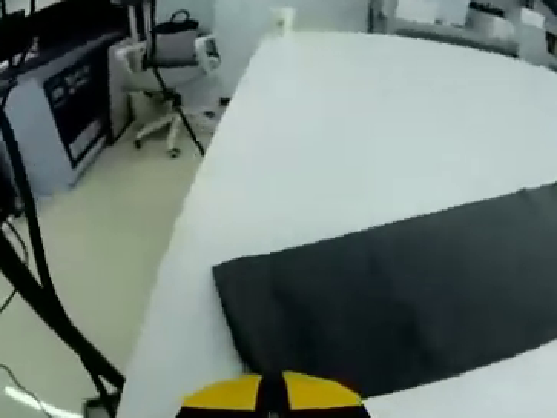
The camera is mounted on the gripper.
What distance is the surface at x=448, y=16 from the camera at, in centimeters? 175.6
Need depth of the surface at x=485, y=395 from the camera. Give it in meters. 0.109
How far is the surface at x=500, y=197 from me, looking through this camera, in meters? 0.217
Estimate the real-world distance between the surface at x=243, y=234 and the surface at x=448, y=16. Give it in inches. 94.4
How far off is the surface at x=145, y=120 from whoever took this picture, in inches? 88.1
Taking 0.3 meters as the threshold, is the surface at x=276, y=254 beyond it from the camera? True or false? False.
